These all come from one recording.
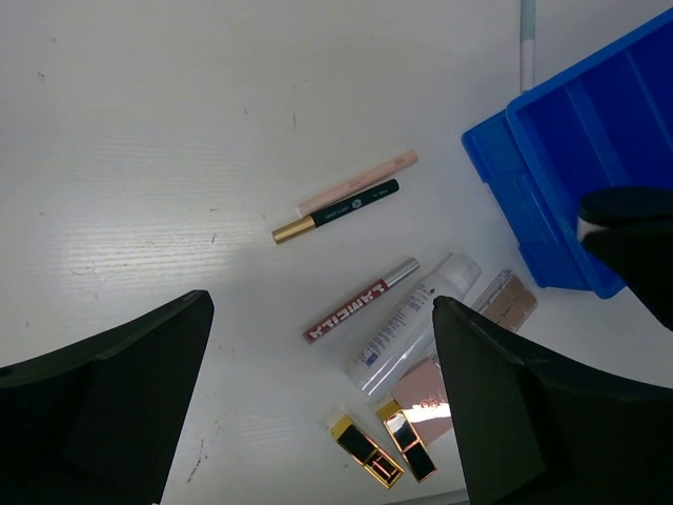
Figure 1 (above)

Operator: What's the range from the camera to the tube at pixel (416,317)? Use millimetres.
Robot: 377 mm
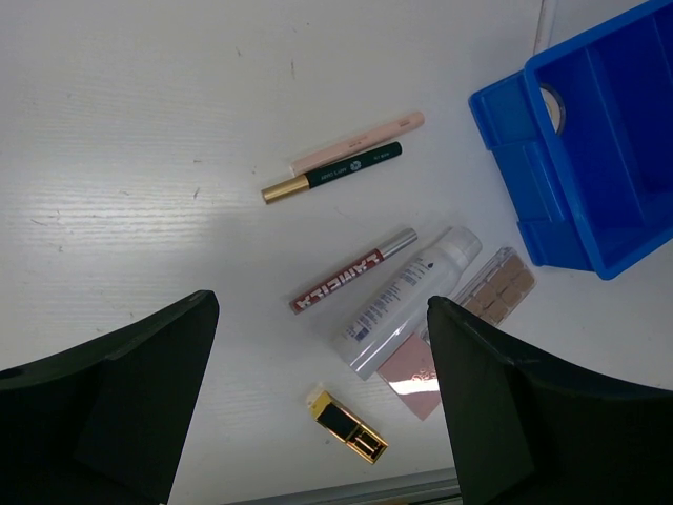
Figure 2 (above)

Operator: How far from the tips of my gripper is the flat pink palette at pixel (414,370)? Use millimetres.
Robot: 271 mm
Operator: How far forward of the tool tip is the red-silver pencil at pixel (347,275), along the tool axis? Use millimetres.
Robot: 136 mm
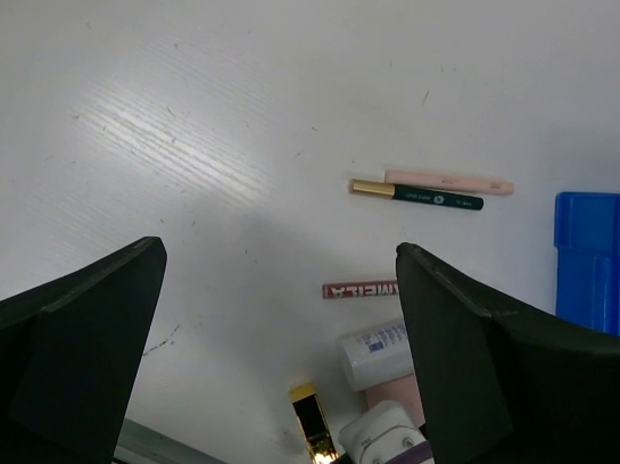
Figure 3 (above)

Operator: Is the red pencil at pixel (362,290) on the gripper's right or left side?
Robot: Right
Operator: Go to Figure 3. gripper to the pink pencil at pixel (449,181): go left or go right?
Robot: Right
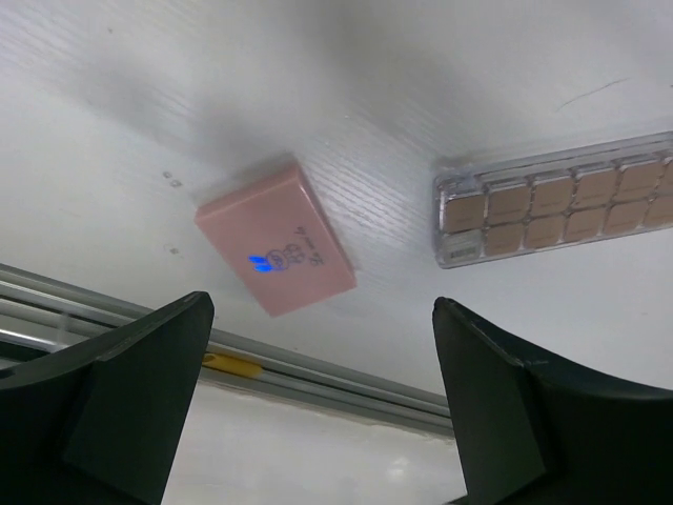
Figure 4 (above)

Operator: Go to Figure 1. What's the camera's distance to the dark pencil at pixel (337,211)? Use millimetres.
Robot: 386 mm
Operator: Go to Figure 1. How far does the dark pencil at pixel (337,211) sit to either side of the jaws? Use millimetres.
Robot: 5 mm to the right
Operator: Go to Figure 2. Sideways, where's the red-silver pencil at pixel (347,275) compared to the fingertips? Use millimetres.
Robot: 15 mm to the right
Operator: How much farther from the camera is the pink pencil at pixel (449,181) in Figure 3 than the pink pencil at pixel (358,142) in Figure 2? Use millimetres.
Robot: 57 mm
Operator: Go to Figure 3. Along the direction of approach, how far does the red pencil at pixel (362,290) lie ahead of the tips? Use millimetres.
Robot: 110 mm
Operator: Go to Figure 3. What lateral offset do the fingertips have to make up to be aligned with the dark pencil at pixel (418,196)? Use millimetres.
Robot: 116 mm to the right
